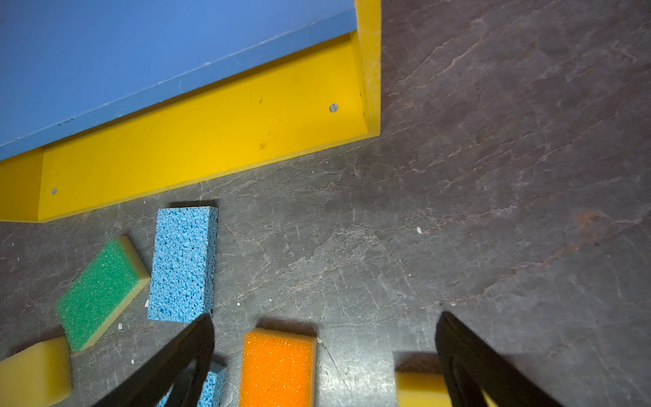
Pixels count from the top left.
If air were blown at the bright green sponge @ 114,278 from the outside inward toward the photo's middle, which way would the bright green sponge @ 114,278 be pushed, left or right?
=> right
If you faced the camera, which of your ears, left or right, would be nearer to the bright green sponge @ 114,278?
=> right
In a Ken Burns effect going from the orange sponge @ 279,362 to the yellow sponge @ 421,389, does the view drift right or left?
=> right
If someone said the yellow sponge @ 421,389 is nearer the camera than the bright green sponge @ 114,278, would they be right or wrong?
=> right
Which side of the yellow sponge @ 421,389 is the midpoint between the orange sponge @ 279,362 and the yellow sponge @ 421,389, left or right?
=> left
